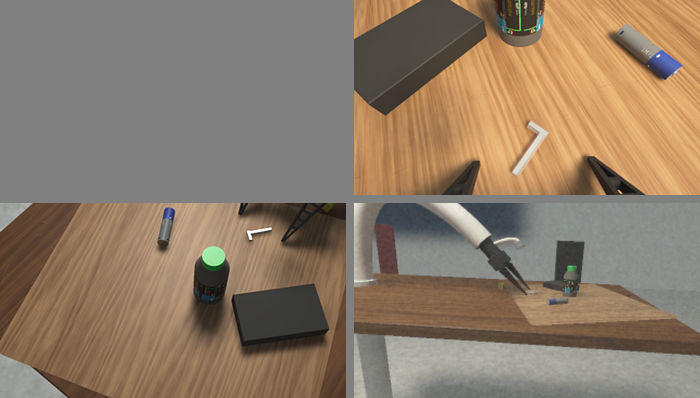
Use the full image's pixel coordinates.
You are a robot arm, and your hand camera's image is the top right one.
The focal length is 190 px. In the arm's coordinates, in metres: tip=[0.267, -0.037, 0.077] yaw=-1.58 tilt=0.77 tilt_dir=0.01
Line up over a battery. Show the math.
Battery: at (648, 52)
Spot straight below the gripper: (534, 161)
Offset right in the image ≈ 0.112 m
Offset up in the image ≈ 0.093 m
Image right, in the arm's axes = (cos(yaw), sin(yaw)) = (cos(-1.58), sin(-1.58)) = (-0.009, -1.000)
Image up, in the arm's axes = (-sin(yaw), cos(yaw)) = (1.000, -0.009)
Move = offset right × image right + offset up × image up = 0.112 × (-0.009, -1.000) + 0.093 × (1.000, -0.009) = (0.092, -0.113) m
New position = tip + move = (0.267, -0.037) + (0.092, -0.113) = (0.359, -0.150) m
Length of the move = √(0.092² + (-0.113)²) = 0.146 m
Lined up before moving (within 0.02 m)? 0.146 ≥ 0.02, so no
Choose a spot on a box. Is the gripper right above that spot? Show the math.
Box: at (412, 51)
Spot straight below the gripper: (534, 161)
Offset right in the image ≈ -0.104 m
Offset up in the image ≈ 0.094 m
Image right, in the arm's axes = (cos(yaw), sin(yaw)) = (cos(-1.58), sin(-1.58)) = (-0.009, -1.000)
Image up, in the arm's axes = (-sin(yaw), cos(yaw)) = (1.000, -0.009)
Move = offset right × image right + offset up × image up = -0.104 × (-0.009, -1.000) + 0.094 × (1.000, -0.009) = (0.095, 0.103) m
New position = tip + move = (0.267, -0.037) + (0.095, 0.103) = (0.362, 0.066) m
Length of the move = √(0.095² + 0.103²) = 0.140 m
Lined up (within 0.02 m)? 0.140 ≥ 0.02, so no
